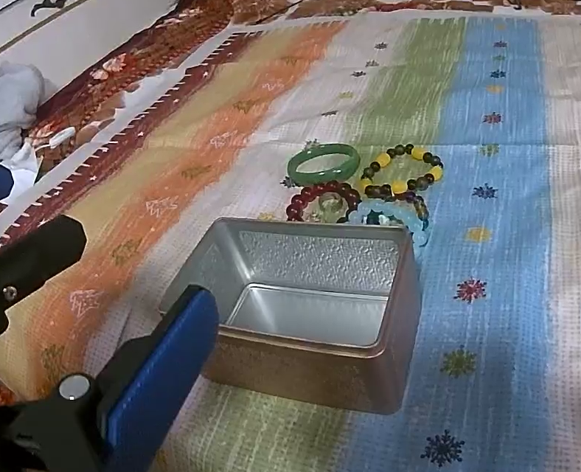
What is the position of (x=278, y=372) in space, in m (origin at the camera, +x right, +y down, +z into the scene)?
(-0.010, 0.080, 0.261)

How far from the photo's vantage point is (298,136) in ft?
1.700

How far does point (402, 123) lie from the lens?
0.480 meters

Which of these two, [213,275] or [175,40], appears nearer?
[213,275]

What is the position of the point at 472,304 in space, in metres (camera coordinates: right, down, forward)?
(0.122, 0.050, 0.291)

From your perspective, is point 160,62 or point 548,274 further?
point 160,62

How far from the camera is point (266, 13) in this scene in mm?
947

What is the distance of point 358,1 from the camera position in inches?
34.26

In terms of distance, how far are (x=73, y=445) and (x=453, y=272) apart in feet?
0.981

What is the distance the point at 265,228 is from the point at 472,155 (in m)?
0.226

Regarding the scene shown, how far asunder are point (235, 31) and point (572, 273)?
2.811 ft

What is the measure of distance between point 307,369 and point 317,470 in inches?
2.52

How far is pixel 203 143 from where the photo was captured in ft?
1.868

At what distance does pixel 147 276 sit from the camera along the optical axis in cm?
40.1

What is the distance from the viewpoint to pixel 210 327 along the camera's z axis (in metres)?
0.116

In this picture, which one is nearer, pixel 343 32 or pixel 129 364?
pixel 129 364

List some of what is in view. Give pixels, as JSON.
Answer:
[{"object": "green bangle", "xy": [324, 164]}, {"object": "dark red bead bracelet", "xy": [324, 200]}, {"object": "yellow-and-dark bead bracelet", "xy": [402, 167]}, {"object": "light blue bead bracelet", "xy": [393, 219]}]

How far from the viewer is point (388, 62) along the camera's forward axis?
615 millimetres
